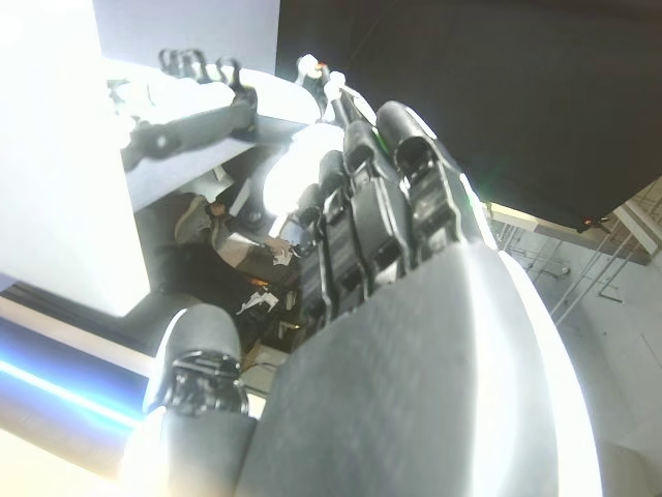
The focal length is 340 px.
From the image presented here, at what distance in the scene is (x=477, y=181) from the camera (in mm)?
817

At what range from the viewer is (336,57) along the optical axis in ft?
2.227

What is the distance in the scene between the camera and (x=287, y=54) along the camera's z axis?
685mm

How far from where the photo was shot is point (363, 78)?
2.265 ft

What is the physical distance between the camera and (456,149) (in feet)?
2.499
